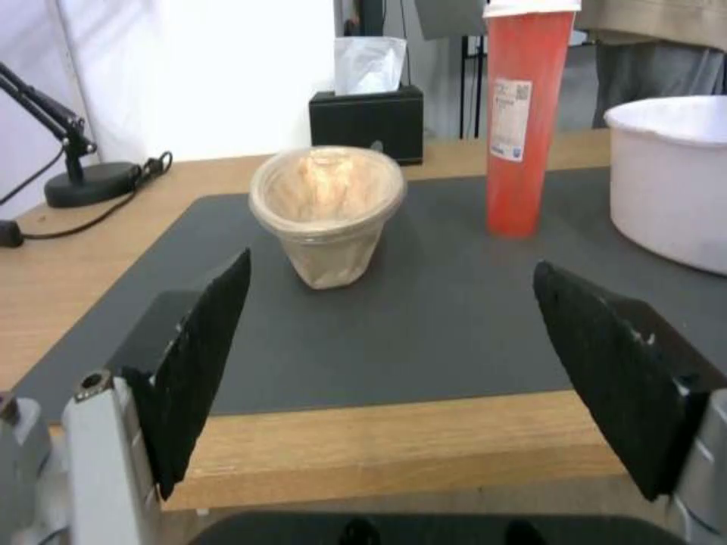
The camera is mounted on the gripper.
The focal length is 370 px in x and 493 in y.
What depth does the camera see the red drink cup located at (525, 121) at?
=> The depth is 14.1 inches.
I'd like the distance from the camera to the beige bowl located at (327, 208).
=> It's about 17.3 inches away.
So how far is the red drink cup located at (525, 121) from pixel (701, 119)?
=> The distance is about 10.0 inches.
distance camera pixel (701, 119)
=> The camera is 16.9 inches from pixel (701, 119).
What's the camera depth reading for pixel (517, 203)?
=> That's 15.4 inches.
So how far away from us is pixel (451, 169) in this picture?
=> 24.3 inches.
Which sits in front relative to the camera, pixel (20, 33) or pixel (476, 275)?
=> Going with pixel (476, 275).
What distance separates pixel (502, 307) from the camera?
=> About 12.2 inches from the camera.
